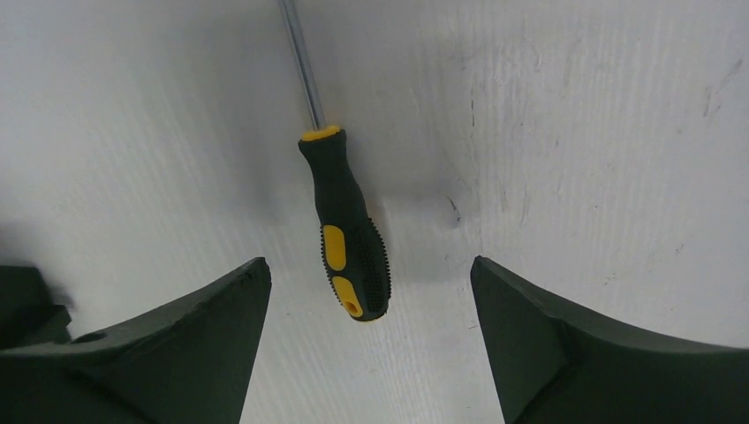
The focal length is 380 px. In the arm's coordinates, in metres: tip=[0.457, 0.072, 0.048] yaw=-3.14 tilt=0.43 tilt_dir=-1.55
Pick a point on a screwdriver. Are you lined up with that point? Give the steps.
Screwdriver: pixel (354, 258)
Where the gripper would land: (371, 259)
Gap right in the image ≈ -0.007 m
Gap up in the image ≈ 0.001 m
Image right, in the arm's axes = (cos(yaw), sin(yaw)) = (cos(-3.14), sin(-3.14)) = (-1.000, -0.002)
Image up, in the arm's axes = (-sin(yaw), cos(yaw)) = (0.002, -1.000)
Move = gap right × image right + gap up × image up = -0.007 × (-1.000, -0.002) + 0.001 × (0.002, -1.000) = (0.007, -0.001) m
Goal = tip + move = (0.457, 0.072) + (0.007, -0.001) = (0.464, 0.071) m
Length of the move = √(0.007² + (-0.001)²) = 0.007 m
Lined up (within 0.02 m)? 0.007 < 0.02, so yes
